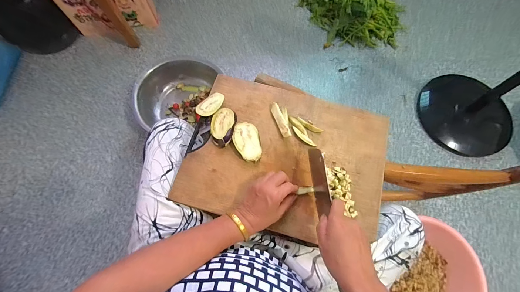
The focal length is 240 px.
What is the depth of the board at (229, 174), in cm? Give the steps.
Endpoints: (184, 158), (379, 213)
Real size ≈ 40.8 cm
Apparent size = √((379 - 184)² + (213 - 158)²) = 203 px
Distance = focal length × real size / apparent size = 240 × 40.8 / 203 = 48.2 cm
